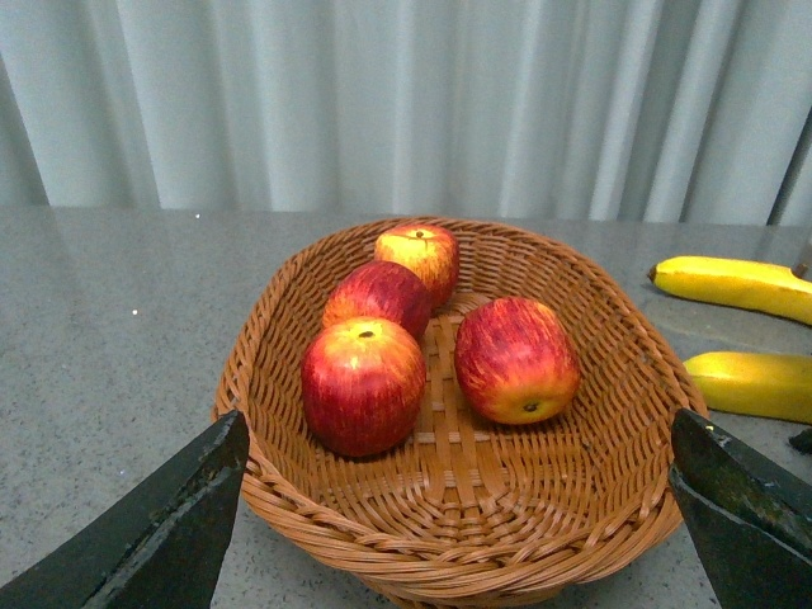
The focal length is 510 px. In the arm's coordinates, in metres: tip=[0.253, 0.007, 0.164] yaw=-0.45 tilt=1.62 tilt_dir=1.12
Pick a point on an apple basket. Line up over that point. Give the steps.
Apple basket: at (609, 534)
Spot straight below the gripper: below the picture
Gap right in the picture: about 0.064 m
Gap up in the picture: about 0.038 m
Picture right, in the arm's axes = (cos(yaw), sin(yaw)) = (cos(-0.45), sin(-0.45)) = (0.900, -0.435)
Picture up, in the arm's axes = (-sin(yaw), cos(yaw)) = (0.435, 0.900)
Move = gap right * picture right + gap up * picture up = 0.064 * (0.900, -0.435) + 0.038 * (0.435, 0.900) = (0.074, 0.006) m
Target = tip + move = (0.253, 0.007) + (0.074, 0.006) = (0.327, 0.013) m
Length of the move = sqrt(0.074^2 + 0.006^2) = 0.074 m
Lined up before the move (within 0.02 m)? 0.074 >= 0.02, so no
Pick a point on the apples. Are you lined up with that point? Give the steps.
Apples: at (364, 385)
Spot straight below the gripper: below the picture
Gap right in the picture: about -0.027 m
Gap up in the picture: about 0.125 m
Picture right, in the arm's axes = (cos(yaw), sin(yaw)) = (cos(-0.45), sin(-0.45)) = (0.900, -0.435)
Picture up, in the arm's axes = (-sin(yaw), cos(yaw)) = (0.435, 0.900)
Move = gap right * picture right + gap up * picture up = -0.027 * (0.900, -0.435) + 0.125 * (0.435, 0.900) = (0.030, 0.124) m
Target = tip + move = (0.253, 0.007) + (0.030, 0.124) = (0.283, 0.131) m
Length of the move = sqrt(0.030^2 + 0.124^2) = 0.128 m
Lined up (within 0.02 m)? 0.128 >= 0.02, so no
